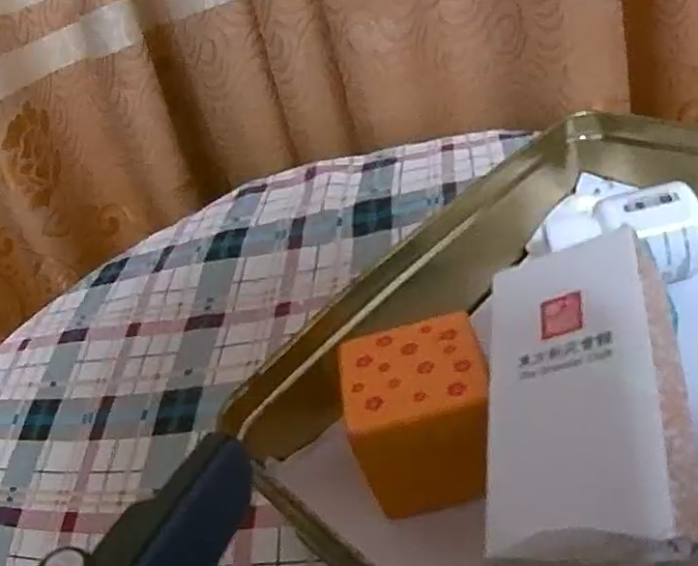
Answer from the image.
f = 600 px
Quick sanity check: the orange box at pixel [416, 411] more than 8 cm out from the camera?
Yes.
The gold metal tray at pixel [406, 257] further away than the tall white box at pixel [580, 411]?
Yes.
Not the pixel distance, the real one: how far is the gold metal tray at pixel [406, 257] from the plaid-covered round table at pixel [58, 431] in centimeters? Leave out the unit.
18.3
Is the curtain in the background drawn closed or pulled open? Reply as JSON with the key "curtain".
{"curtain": "closed"}
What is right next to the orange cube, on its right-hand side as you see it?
A white box with a red square logo.
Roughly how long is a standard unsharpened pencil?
About 19 cm.
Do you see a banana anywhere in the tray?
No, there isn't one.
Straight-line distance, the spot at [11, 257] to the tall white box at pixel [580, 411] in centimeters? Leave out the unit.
62.5
